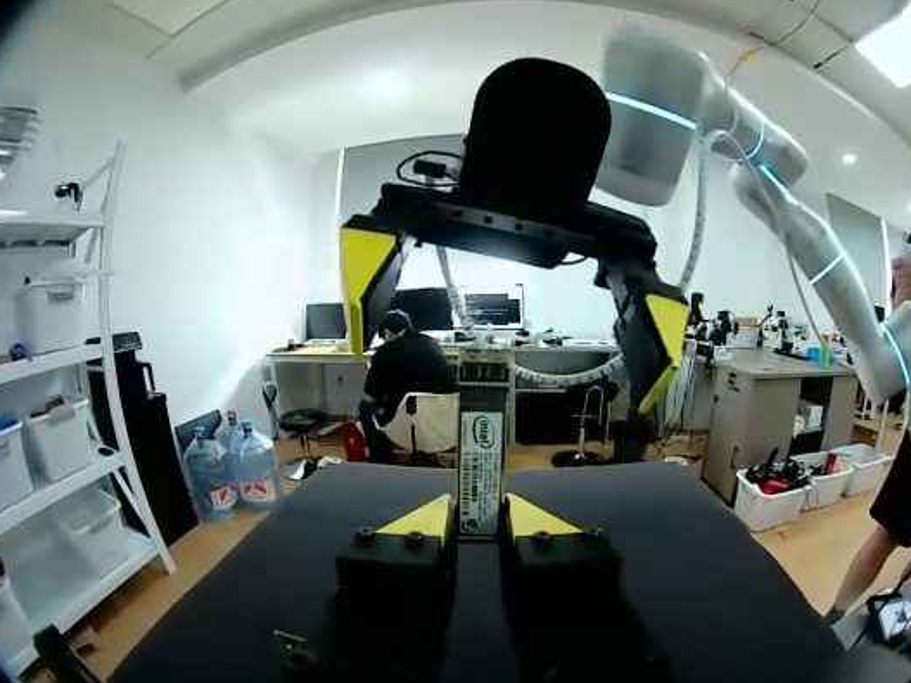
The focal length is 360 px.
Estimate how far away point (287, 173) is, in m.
2.58
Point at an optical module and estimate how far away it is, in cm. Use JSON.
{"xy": [481, 440], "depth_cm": 11.5}
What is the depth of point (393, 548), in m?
0.08
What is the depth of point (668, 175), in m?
0.25
